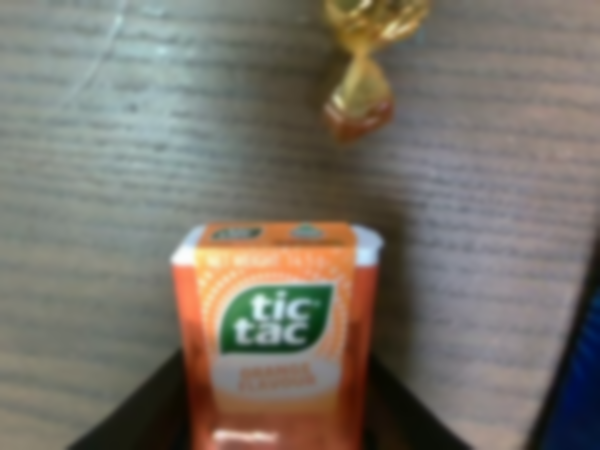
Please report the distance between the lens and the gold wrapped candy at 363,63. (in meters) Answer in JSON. {"value_m": 0.071}
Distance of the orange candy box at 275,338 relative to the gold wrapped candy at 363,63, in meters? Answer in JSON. {"value_m": 0.050}
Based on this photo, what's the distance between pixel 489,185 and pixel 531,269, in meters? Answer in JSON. {"value_m": 0.022}
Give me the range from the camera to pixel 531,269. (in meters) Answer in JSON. {"value_m": 0.090}
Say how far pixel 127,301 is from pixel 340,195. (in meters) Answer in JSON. {"value_m": 0.052}
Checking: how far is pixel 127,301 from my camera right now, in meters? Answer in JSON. {"value_m": 0.087}
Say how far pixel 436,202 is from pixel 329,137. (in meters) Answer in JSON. {"value_m": 0.026}
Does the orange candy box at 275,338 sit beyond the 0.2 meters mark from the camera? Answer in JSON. {"value": false}
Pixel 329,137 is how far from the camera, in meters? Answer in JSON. {"value_m": 0.080}
